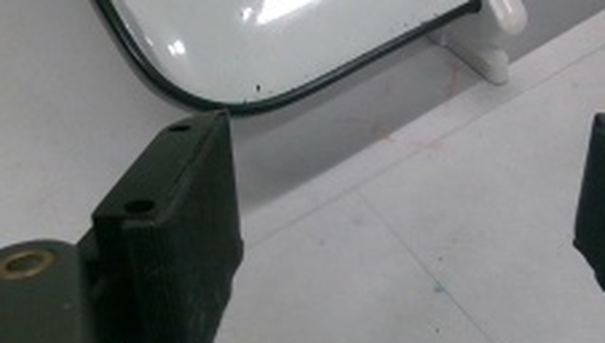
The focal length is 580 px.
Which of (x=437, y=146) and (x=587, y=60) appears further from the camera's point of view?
(x=587, y=60)

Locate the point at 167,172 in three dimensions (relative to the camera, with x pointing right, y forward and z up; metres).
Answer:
(-0.020, 0.090, 0.000)

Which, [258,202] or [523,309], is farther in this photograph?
[258,202]

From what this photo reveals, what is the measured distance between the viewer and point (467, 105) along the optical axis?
20.3 centimetres

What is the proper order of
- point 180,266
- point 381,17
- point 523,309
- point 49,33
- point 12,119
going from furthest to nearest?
1. point 49,33
2. point 12,119
3. point 381,17
4. point 523,309
5. point 180,266

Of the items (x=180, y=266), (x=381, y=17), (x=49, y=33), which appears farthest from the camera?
(x=49, y=33)

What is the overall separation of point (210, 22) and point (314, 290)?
3.05 inches

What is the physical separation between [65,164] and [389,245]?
0.11 m

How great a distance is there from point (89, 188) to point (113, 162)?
12 millimetres

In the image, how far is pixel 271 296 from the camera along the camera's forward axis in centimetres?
16.2

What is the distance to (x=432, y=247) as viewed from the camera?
0.17 metres

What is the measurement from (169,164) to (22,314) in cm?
3.1

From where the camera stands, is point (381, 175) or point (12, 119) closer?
point (381, 175)

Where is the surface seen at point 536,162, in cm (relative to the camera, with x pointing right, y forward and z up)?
(7.8, 18.6, 0.3)

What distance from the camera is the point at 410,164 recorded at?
0.616ft

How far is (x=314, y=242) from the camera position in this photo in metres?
0.17

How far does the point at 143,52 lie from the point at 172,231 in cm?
8.8

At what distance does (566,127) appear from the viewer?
0.19 m

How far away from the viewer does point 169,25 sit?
0.16 meters

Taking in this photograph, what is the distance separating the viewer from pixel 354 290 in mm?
161

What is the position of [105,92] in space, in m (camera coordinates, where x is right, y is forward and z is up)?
(-0.068, 0.218, 0.027)

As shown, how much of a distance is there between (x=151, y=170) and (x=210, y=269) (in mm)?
18

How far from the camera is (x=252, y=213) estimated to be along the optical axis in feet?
0.59
